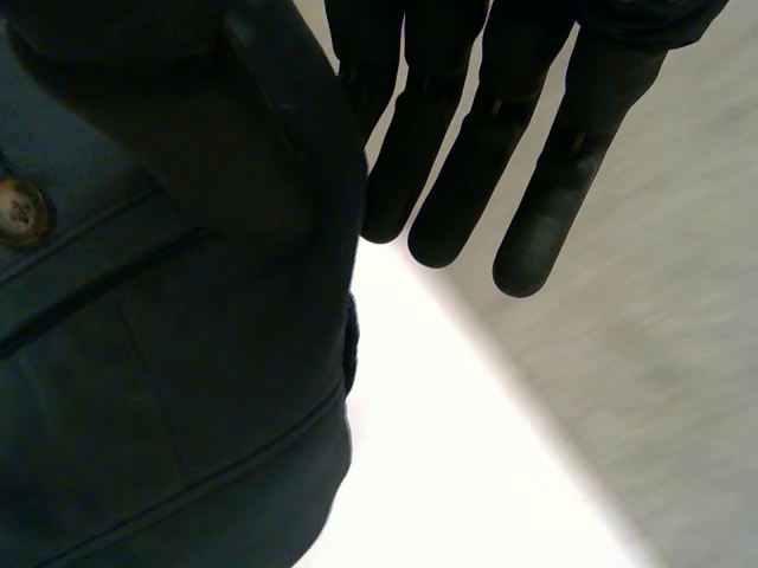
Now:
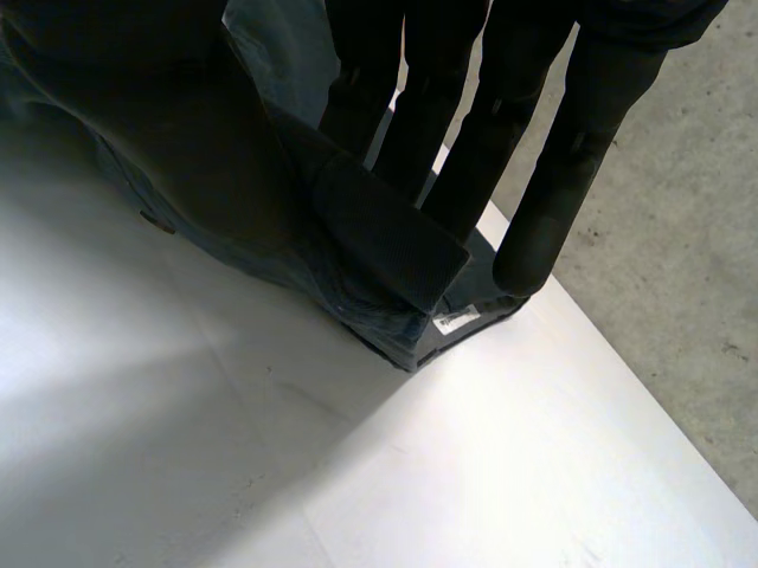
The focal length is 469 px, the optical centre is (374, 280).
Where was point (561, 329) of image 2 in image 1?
[456, 408]
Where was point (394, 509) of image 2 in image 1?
out of view
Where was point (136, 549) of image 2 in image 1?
out of view
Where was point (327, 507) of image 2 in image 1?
out of view
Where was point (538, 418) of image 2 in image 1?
[408, 526]
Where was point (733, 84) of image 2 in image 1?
[610, 177]
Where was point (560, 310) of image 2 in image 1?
[458, 386]
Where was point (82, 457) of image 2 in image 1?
out of view
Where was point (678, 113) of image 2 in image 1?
hidden
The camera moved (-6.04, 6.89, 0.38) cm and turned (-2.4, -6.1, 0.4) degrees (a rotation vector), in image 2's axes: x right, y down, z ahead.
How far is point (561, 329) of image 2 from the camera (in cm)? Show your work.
Same point in image 1: (456, 408)
Lens distortion: small
Without the rotation = (456, 408) rotated by (2.4, 6.1, -0.4) degrees = (508, 389)
Disparity in y = 389 − 329 = 60 px
Pixels from centre = 389 − 280 = 109 px
Depth = (focal length × move down − pixels from centre × move ahead) / disparity = (469 × 6.89 − 109 × 0.38) / 60 = (3231.41 − 41.42) / 60 = 3189.99 / 60 = 53.2 cm
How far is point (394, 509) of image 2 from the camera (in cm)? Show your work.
Same point in image 1: out of view, so can't triangulate
Depth by eye ≈ 21.9 cm
